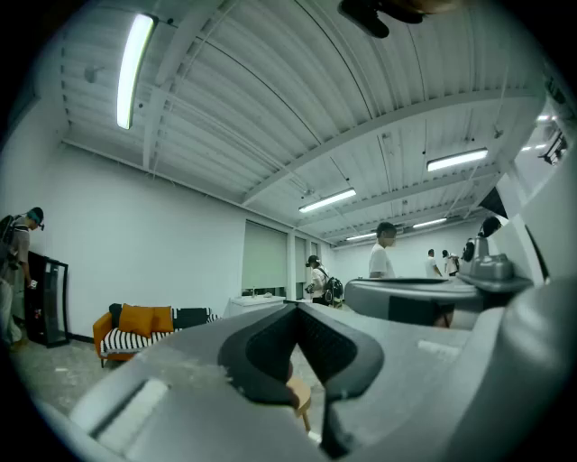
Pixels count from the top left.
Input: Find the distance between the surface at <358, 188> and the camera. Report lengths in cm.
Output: The depth is 248.4 cm.
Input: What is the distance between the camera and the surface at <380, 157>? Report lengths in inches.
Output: Its depth is about 67.2 in.
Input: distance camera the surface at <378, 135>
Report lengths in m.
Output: Looks like 1.370 m.
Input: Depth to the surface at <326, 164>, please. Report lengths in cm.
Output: 195.2 cm, roughly.
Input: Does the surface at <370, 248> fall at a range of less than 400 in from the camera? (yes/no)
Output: Yes.
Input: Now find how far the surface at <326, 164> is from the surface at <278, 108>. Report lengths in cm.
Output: About 108.6 cm apart.
